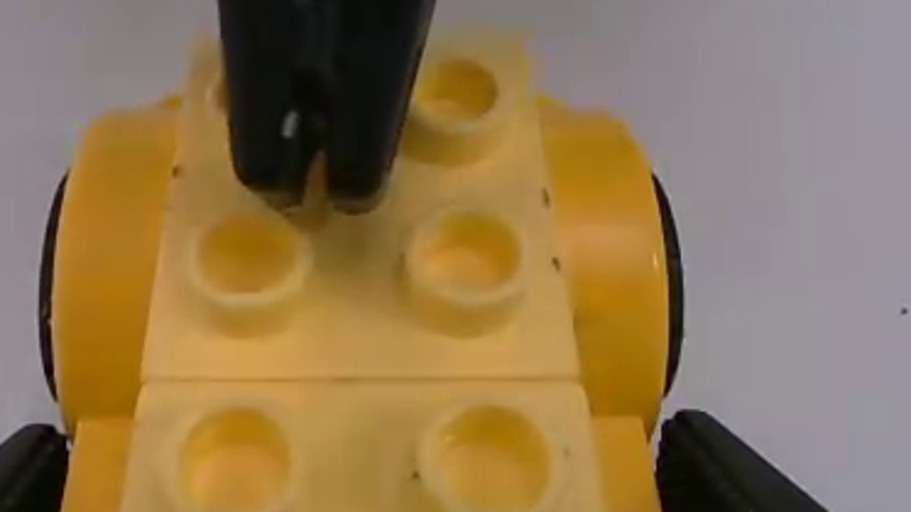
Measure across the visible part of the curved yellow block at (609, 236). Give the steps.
Physical size ≈ 2.8 cm
Edge pixels: (592, 111), (635, 415)
Size in the image = √((635 − 592)² + (415 − 111)²) = 307 px
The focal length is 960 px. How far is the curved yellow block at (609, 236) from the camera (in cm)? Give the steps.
Depth = focal length × physical size / size in the image = 960 × 2.8 / 307 = 8.8 cm
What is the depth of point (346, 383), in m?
0.068
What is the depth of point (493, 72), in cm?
8.5
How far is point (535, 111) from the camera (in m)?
0.085
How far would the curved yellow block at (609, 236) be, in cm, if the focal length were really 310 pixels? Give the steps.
Depth = focal length × physical size / size in the image = 310 × 2.8 / 307 = 2.8 cm
